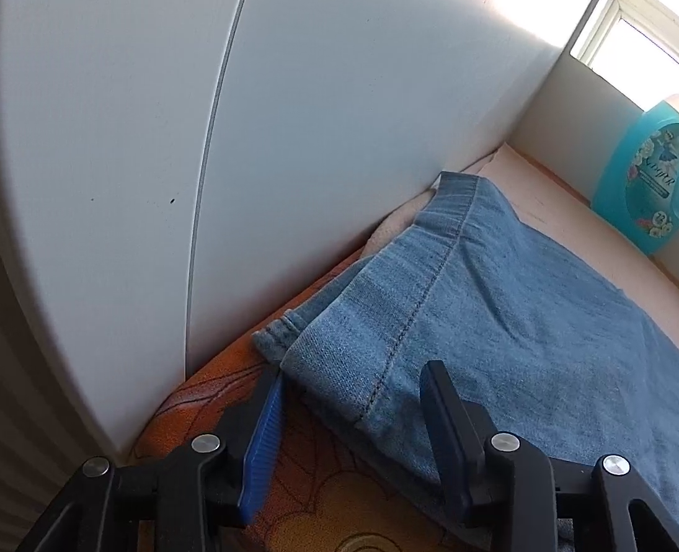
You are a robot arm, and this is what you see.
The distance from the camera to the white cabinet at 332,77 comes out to 0.089 m.
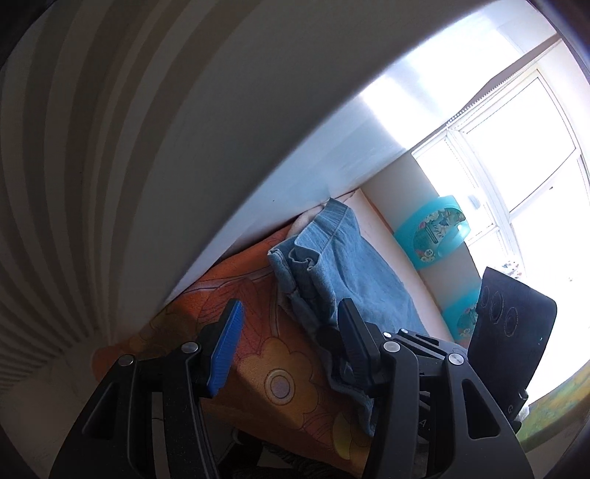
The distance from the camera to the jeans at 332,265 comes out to 0.198 m.
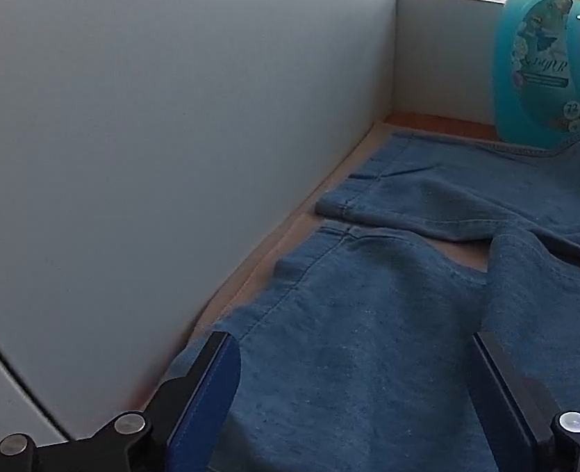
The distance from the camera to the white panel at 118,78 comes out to 0.186 m.
